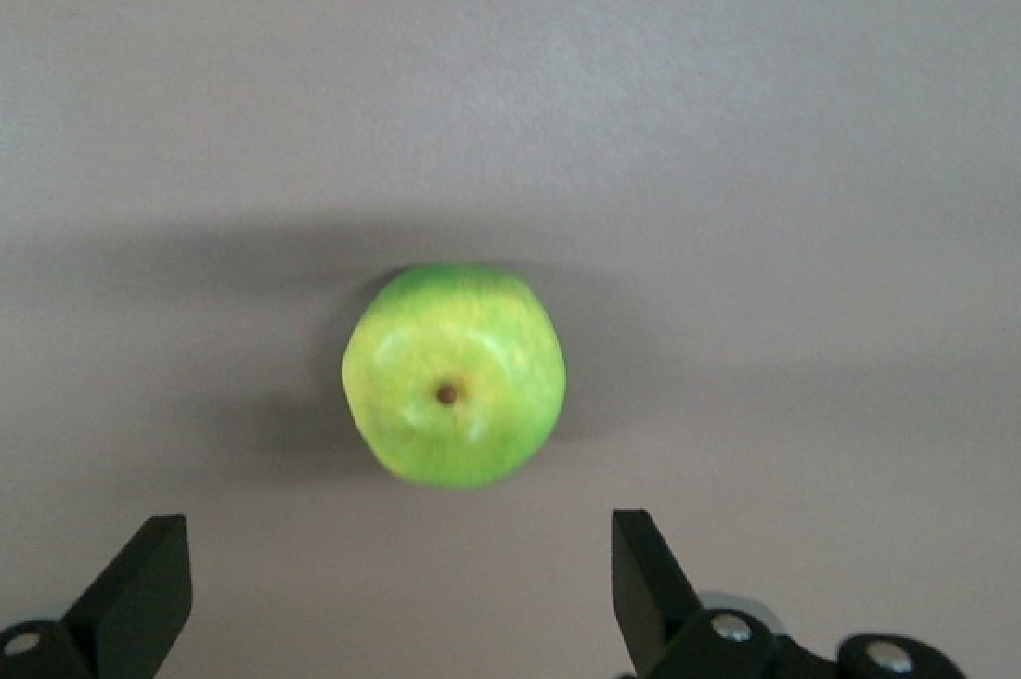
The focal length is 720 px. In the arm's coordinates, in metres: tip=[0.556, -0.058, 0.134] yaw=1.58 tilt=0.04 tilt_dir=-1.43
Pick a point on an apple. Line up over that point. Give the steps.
Apple: pixel (453, 373)
Spot straight below the gripper: (421, 422)
Gap right in the image: about 0.010 m
Gap up in the image: about 0.016 m
Image right, in the arm's axes = (cos(yaw), sin(yaw)) = (cos(1.58), sin(1.58)) = (-0.009, 1.000)
Image up, in the arm's axes = (-sin(yaw), cos(yaw)) = (-1.000, -0.009)
Move = gap right * image right + gap up * image up = 0.010 * (-0.009, 1.000) + 0.016 * (-1.000, -0.009) = (-0.016, 0.010) m
Target = tip + move = (0.556, -0.058) + (-0.016, 0.010) = (0.540, -0.048) m
Length of the move = sqrt((-0.016)^2 + 0.010^2) = 0.019 m
Lined up already (within 0.02 m)? 0.019 < 0.02, so yes
